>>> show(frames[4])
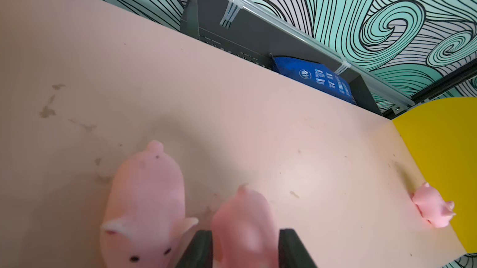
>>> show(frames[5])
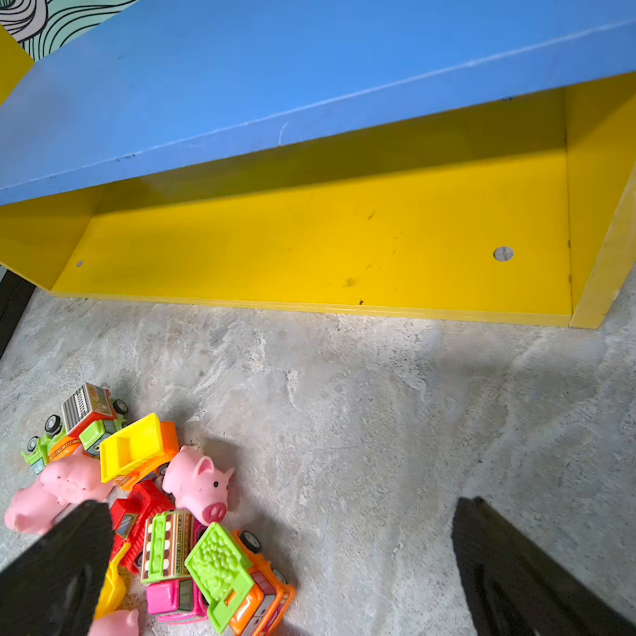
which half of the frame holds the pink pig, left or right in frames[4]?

left

